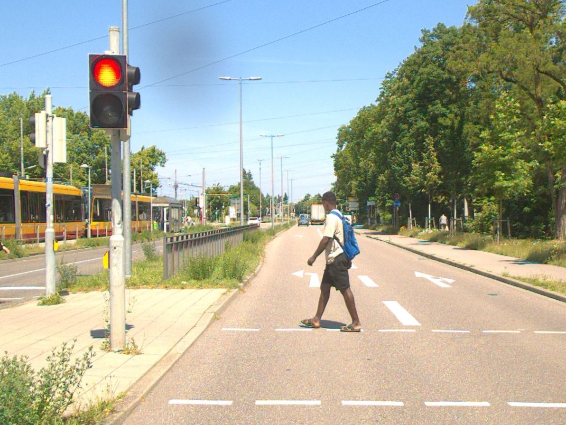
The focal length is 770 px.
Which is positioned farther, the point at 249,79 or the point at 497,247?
the point at 249,79

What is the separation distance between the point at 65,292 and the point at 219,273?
3970 millimetres

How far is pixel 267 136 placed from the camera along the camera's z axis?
236ft

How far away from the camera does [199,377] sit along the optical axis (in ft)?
23.6

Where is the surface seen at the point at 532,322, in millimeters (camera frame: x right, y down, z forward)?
(3626, 1522, 10956)

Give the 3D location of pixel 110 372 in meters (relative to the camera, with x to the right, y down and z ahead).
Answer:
(-1.59, 1.41, 7.19)

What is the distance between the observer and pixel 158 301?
41.4ft

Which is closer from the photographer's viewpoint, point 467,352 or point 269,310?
point 467,352

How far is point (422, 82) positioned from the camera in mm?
58608

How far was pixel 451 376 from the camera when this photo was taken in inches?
287

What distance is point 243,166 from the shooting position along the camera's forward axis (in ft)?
139

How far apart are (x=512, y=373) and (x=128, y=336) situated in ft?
13.4

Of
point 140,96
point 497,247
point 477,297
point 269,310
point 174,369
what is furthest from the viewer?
point 497,247

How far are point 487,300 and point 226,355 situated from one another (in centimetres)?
687

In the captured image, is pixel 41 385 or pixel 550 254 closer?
pixel 41 385

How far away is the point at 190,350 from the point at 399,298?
6296 mm

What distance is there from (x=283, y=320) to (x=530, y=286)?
23.6 ft

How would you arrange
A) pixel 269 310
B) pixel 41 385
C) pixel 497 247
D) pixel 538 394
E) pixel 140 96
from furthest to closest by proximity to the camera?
pixel 497 247 > pixel 269 310 > pixel 140 96 > pixel 538 394 > pixel 41 385

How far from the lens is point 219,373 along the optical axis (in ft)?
24.4

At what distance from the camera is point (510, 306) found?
508 inches

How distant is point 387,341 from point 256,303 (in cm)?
430

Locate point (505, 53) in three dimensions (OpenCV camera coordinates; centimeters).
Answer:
(971, -663, 3305)

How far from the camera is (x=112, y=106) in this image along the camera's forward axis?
8.12m
